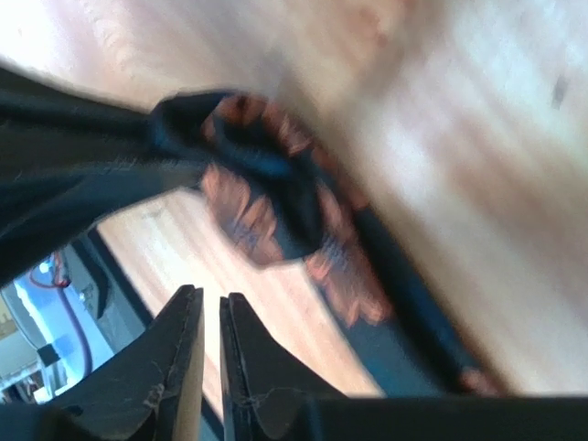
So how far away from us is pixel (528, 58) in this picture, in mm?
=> About 106 mm.
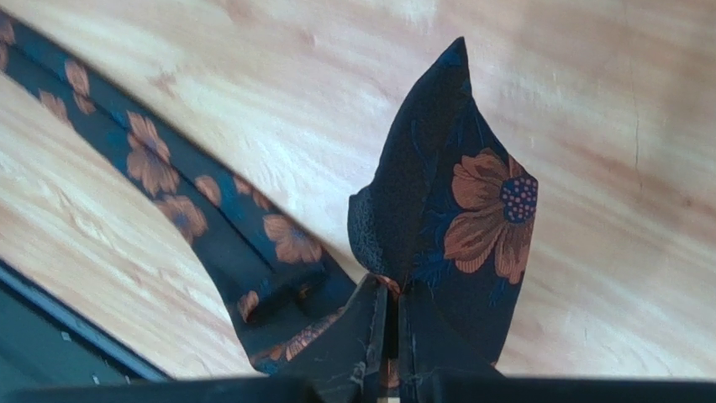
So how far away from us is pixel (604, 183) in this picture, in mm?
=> About 242 mm.
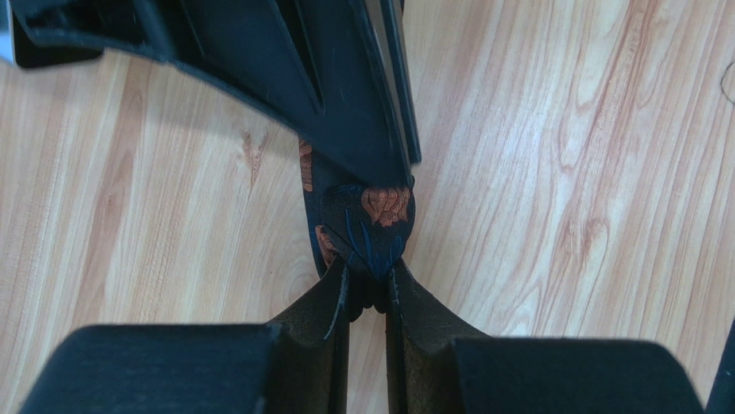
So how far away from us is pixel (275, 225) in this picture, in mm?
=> About 164 mm.
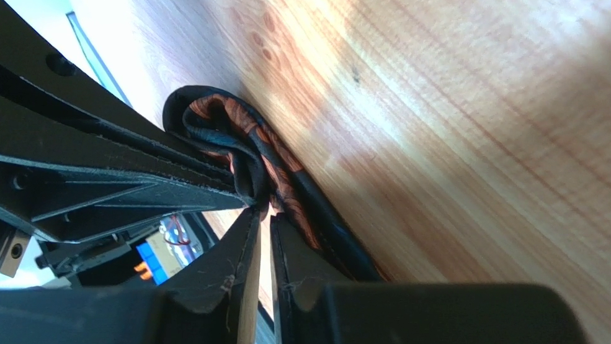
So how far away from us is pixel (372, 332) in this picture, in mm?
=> About 33 mm.
